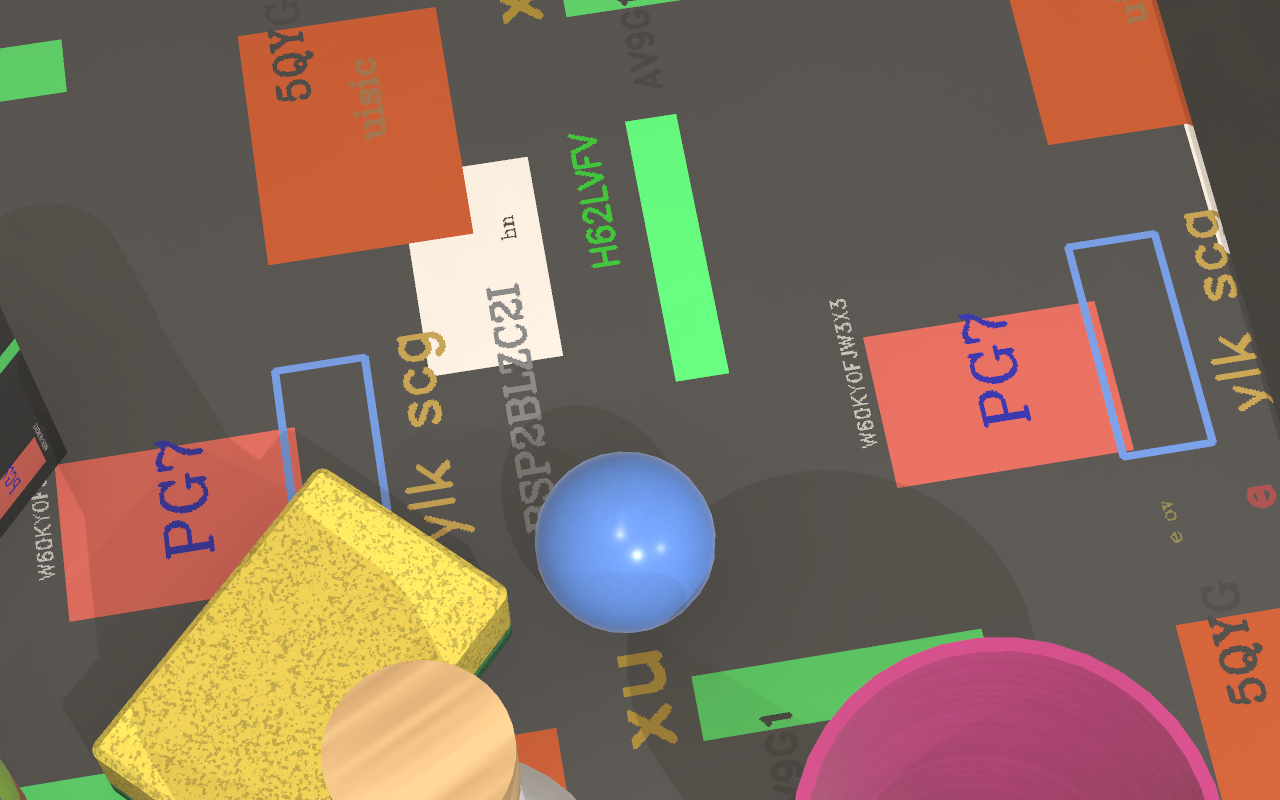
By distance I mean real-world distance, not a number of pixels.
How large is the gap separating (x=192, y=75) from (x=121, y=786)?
0.20 meters

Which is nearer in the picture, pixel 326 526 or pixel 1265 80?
pixel 326 526

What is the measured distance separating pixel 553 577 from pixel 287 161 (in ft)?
0.49

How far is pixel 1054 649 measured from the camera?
0.59 meters

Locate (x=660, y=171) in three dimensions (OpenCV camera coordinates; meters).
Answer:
(0.005, -0.059, 0.750)

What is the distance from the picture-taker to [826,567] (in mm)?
704

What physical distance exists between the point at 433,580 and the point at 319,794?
0.06 meters

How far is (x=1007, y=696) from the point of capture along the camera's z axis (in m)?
0.61

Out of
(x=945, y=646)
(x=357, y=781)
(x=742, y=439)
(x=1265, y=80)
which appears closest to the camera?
(x=357, y=781)

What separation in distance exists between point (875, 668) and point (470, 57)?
199 millimetres

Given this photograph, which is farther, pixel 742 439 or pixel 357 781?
pixel 742 439

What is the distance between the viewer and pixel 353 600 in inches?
26.37

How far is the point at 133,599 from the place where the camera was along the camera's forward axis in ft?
2.30

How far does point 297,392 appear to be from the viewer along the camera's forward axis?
724 mm

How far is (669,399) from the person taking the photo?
72.3 cm

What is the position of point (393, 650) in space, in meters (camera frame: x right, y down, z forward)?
(-0.057, 0.058, 0.665)

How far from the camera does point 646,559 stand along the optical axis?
66.3 centimetres

